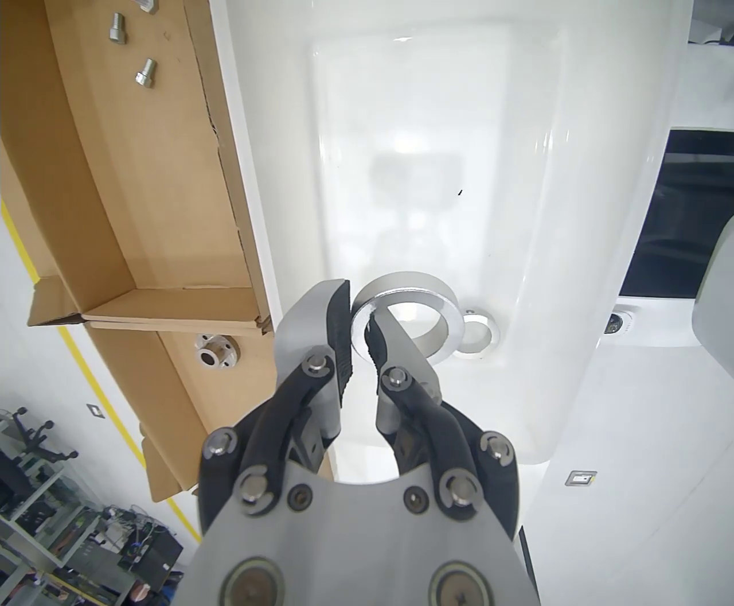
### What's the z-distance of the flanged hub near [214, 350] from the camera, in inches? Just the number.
12

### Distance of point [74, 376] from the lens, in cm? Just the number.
171

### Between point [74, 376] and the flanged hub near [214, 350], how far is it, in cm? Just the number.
226

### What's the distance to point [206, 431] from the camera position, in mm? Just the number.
432

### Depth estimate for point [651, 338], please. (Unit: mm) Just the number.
561

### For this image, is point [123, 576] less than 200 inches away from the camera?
yep

